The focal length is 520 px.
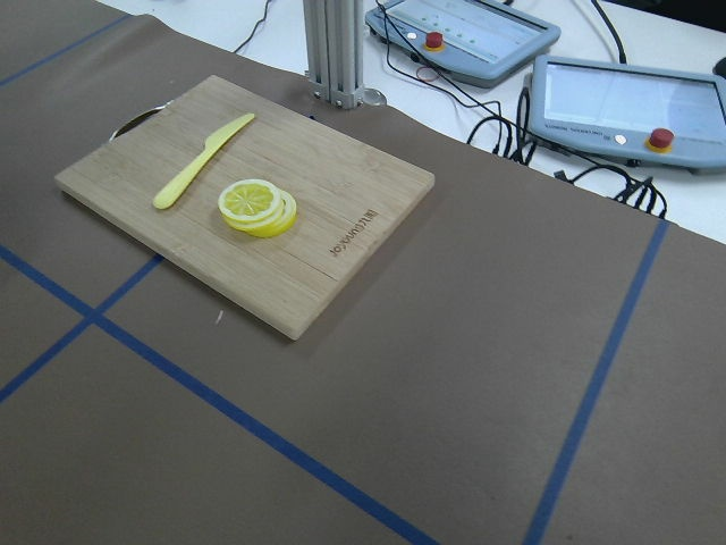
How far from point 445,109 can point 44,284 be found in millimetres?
605

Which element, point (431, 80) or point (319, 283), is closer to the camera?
point (319, 283)

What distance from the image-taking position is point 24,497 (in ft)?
1.202

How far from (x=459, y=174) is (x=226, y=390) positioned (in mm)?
336

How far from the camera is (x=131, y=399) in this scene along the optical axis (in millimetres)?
414

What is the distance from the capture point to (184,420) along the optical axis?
1.324 feet

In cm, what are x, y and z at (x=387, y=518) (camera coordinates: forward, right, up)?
(36.1, 1.6, -17.0)

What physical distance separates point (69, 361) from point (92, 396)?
42 mm

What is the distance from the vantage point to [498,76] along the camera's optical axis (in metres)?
0.846

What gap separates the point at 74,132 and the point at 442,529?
58.8cm

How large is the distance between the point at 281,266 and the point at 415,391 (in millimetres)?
164

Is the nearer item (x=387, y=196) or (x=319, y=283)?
(x=319, y=283)

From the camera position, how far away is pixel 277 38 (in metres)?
0.969

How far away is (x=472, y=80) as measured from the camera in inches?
33.61

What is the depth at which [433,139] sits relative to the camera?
0.614 metres

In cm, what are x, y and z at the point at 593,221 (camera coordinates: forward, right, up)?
(53.7, 23.5, 5.0)

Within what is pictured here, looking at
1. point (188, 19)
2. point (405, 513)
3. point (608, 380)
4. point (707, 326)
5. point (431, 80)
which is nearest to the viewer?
point (405, 513)

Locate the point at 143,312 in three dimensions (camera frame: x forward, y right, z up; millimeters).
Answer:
(464, -195, -37)

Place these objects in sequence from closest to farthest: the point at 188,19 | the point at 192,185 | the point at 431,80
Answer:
the point at 192,185 → the point at 431,80 → the point at 188,19

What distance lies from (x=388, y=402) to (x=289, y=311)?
0.113 metres

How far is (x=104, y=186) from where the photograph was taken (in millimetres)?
541

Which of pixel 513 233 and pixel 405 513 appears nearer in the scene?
pixel 405 513

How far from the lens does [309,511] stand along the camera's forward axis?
14.30 inches
